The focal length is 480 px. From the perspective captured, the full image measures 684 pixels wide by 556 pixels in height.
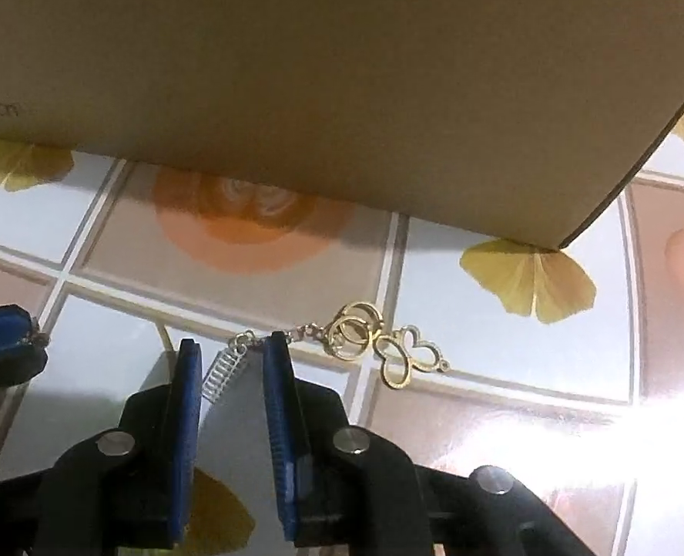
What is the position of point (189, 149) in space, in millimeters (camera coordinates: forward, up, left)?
(142, 41, 48)

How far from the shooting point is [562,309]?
15.0 centimetres

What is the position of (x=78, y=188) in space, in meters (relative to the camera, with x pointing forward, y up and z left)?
(0.145, 0.031, 0.091)

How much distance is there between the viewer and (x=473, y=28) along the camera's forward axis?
0.087m

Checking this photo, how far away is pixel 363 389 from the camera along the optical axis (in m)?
0.131

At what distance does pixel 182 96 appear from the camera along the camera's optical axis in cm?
11.9

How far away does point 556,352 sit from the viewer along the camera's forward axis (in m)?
0.143

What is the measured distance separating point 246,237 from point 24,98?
9.1 centimetres

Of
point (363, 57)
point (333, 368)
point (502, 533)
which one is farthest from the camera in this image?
point (333, 368)

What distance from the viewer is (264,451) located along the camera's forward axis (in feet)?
0.391

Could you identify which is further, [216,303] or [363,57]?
[216,303]

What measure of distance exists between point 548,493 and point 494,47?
120mm

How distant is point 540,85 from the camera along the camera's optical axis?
9.7 centimetres

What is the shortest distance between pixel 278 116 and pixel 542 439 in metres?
0.122

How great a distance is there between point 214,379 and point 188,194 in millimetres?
63

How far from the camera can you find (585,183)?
0.124 meters

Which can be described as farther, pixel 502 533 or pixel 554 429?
pixel 554 429

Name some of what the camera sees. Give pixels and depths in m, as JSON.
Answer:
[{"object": "butterfly pendant", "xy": [377, 347], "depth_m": 0.136}, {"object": "tiled-pattern table", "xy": [504, 422], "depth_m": 0.132}]
